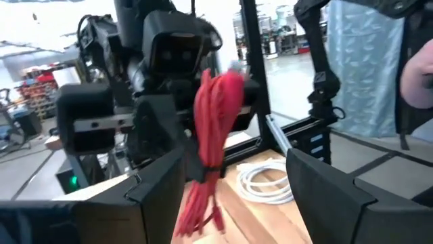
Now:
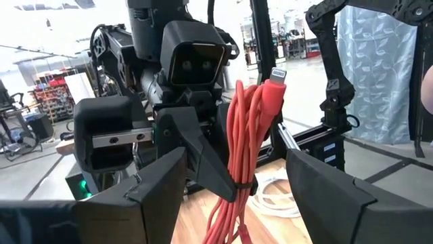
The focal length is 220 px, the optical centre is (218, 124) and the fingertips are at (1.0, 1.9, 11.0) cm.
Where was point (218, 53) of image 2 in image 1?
[197, 43]
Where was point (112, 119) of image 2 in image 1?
[93, 105]
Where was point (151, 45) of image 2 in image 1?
[136, 35]
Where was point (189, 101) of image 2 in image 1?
[169, 89]
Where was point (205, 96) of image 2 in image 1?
[184, 85]
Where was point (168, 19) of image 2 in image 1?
[150, 9]
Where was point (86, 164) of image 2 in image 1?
[68, 147]
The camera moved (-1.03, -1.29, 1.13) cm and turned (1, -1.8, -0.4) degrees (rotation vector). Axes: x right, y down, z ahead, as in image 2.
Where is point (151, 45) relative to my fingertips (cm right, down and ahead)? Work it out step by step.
In image 1: (136, 35)
Lens distortion: small
With the camera's turn undone = (136, 35) rotated by (-1, 1.8, 0.4) degrees = (145, 40)
Disparity in x = 145 - 151 = -6 px, too small to triangulate
Depth ≈ 22.2 cm
Right of the camera = (x - centre x) * depth / focal length = (151 - 218) * 22.2 / 220 = -6.8 cm
Down from the camera = (y - centre y) * depth / focal length = (45 - 124) * 22.2 / 220 = -8.0 cm
From the fingertips = (right, down, depth) - fingertips = (-6.8, -8.0, 22.2) - (1.0, 1.9, 11.0) = (-7.8, -9.9, 11.2) cm
Between the fingers? no
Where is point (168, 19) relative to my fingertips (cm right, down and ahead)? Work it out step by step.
In image 1: (150, 9)
Lens distortion: small
With the camera's turn undone = (150, 9) rotated by (-1, 1.8, 0.4) degrees = (159, 14)
Disparity in x = 159 - 168 = -9 px, too small to triangulate
Depth ≈ 21.8 cm
Right of the camera = (x - centre x) * depth / focal length = (168 - 218) * 21.8 / 220 = -5.0 cm
Down from the camera = (y - centre y) * depth / focal length = (19 - 124) * 21.8 / 220 = -10.4 cm
From the fingertips = (right, down, depth) - fingertips = (-5.0, -10.4, 21.8) - (1.0, 1.9, 11.0) = (-6.0, -12.3, 10.8) cm
Between the fingers? no
